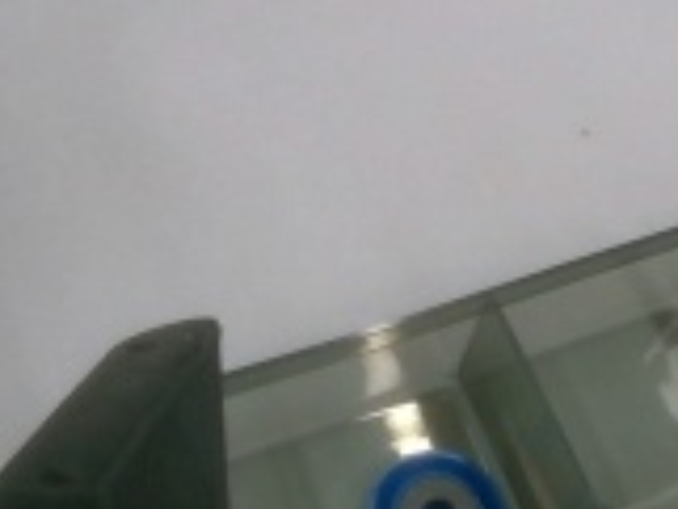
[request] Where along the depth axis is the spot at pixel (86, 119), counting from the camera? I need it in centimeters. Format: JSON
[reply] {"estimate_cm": 24.3}
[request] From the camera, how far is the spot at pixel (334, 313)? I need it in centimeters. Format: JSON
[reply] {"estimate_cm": 21.9}
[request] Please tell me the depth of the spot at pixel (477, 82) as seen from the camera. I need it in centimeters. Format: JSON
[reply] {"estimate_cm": 26.0}
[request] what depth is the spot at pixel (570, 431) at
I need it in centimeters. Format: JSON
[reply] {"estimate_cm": 20.6}
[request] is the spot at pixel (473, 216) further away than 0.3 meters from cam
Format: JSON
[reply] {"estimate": false}
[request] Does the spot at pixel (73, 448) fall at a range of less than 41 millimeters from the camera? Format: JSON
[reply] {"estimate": false}
